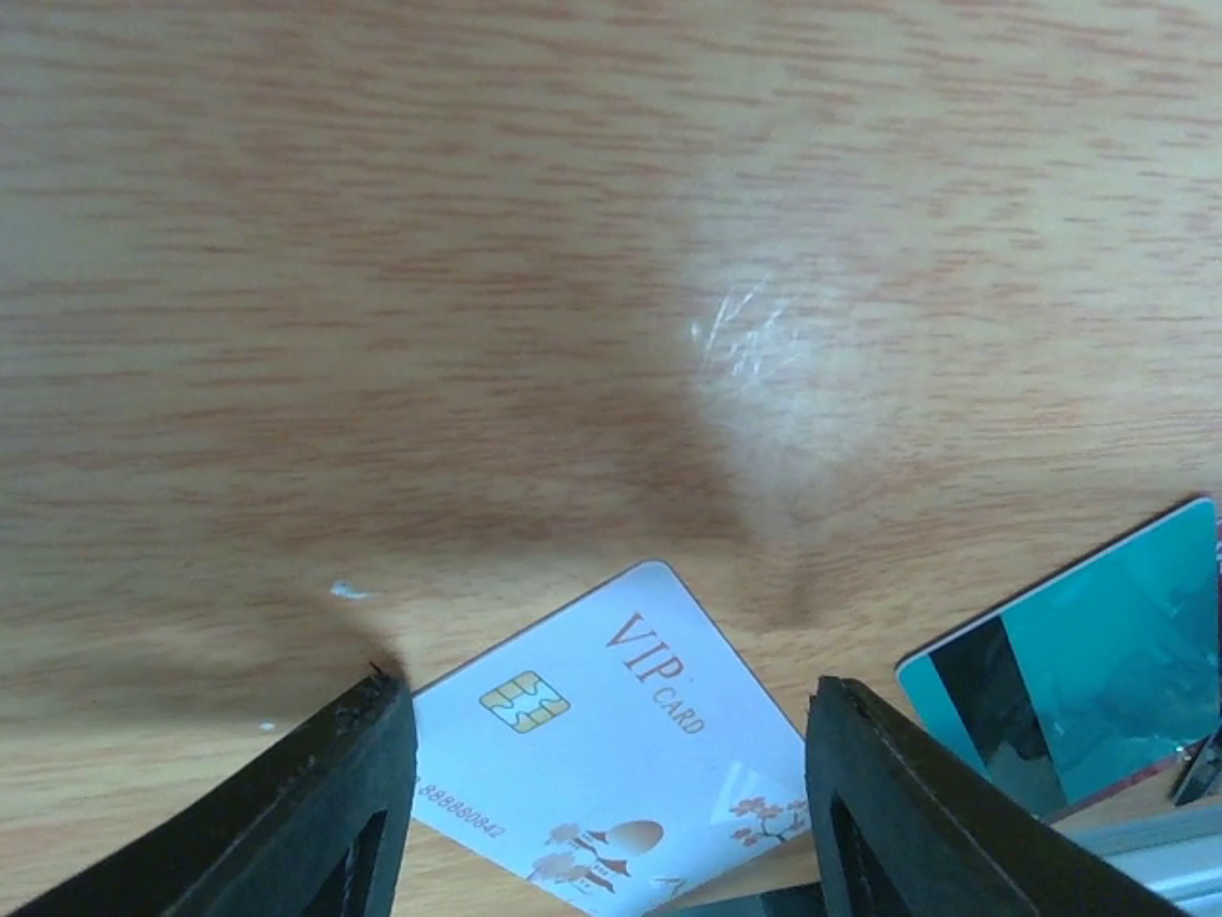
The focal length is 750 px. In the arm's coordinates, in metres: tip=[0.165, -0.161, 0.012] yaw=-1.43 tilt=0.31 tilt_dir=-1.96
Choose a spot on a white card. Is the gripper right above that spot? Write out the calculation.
White card: at (608, 755)
Where the gripper would land: (595, 670)
Error right in the image ~ 0.002 m
Error up in the image ~ -0.021 m
Image right, in the arm's axes = (cos(yaw), sin(yaw)) = (cos(-1.43), sin(-1.43)) = (0.140, -0.990)
Image up, in the arm's axes = (-sin(yaw), cos(yaw)) = (0.990, 0.140)
Move = error right * image right + error up * image up = 0.002 * (0.140, -0.990) + (-0.021) * (0.990, 0.140) = (-0.021, -0.005) m
Goal = tip + move = (0.165, -0.161) + (-0.021, -0.005) = (0.144, -0.166) m
Distance to move = sqrt((-0.021)**2 + (-0.005)**2) = 0.022 m
Lined up (within 0.02 m)? 0.022 >= 0.02, so no
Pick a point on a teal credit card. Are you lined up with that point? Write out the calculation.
Teal credit card: at (1079, 686)
Where the gripper would land: (595, 670)
Error right in the image ~ 0.090 m
Error up in the image ~ -0.029 m
Image right, in the arm's axes = (cos(yaw), sin(yaw)) = (cos(-1.43), sin(-1.43)) = (0.140, -0.990)
Image up, in the arm's axes = (-sin(yaw), cos(yaw)) = (0.990, 0.140)
Move = error right * image right + error up * image up = 0.090 * (0.140, -0.990) + (-0.029) * (0.990, 0.140) = (-0.016, -0.093) m
Goal = tip + move = (0.165, -0.161) + (-0.016, -0.093) = (0.149, -0.254) m
Distance to move = sqrt((-0.016)**2 + (-0.093)**2) = 0.094 m
Lined up (within 0.02 m)? 0.094 >= 0.02, so no
